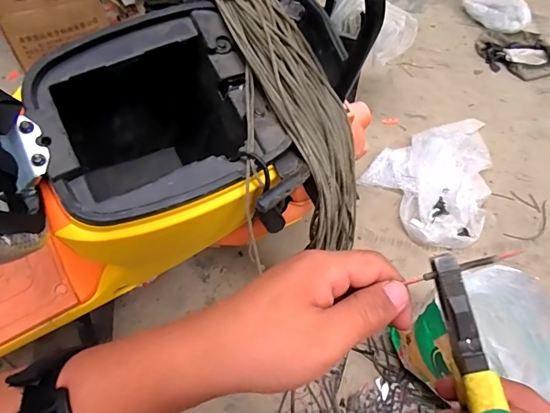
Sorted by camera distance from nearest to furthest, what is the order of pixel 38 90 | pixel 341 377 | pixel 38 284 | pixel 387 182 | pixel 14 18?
pixel 38 90, pixel 38 284, pixel 341 377, pixel 387 182, pixel 14 18

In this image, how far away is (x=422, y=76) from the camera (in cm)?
150.9

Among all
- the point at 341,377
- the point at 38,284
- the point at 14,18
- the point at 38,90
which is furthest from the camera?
the point at 14,18

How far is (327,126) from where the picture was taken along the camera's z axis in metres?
0.470

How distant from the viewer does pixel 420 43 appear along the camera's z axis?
1646 millimetres

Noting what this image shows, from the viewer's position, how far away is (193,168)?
460 mm

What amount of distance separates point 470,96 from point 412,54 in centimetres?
31.8

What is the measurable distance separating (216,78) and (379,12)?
226 mm

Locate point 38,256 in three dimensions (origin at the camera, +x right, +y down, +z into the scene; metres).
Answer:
(-0.411, 0.087, 0.681)

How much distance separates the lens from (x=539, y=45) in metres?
1.591

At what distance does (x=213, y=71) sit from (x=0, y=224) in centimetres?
30.5

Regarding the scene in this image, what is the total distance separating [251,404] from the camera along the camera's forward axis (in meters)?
0.803

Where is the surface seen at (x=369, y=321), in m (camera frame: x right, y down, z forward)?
(0.051, 0.062, 0.215)

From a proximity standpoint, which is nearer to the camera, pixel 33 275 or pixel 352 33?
pixel 33 275

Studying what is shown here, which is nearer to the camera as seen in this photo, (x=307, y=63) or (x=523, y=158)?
(x=307, y=63)

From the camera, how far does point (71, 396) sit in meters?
0.213

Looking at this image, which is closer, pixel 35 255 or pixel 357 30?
pixel 35 255

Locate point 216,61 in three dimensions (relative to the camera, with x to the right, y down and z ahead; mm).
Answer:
(-77, -189, 510)

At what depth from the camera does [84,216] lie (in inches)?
16.80

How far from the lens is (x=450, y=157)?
1.162 meters

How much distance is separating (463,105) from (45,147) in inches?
53.87

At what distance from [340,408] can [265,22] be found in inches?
28.36

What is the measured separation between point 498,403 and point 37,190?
1.484 feet
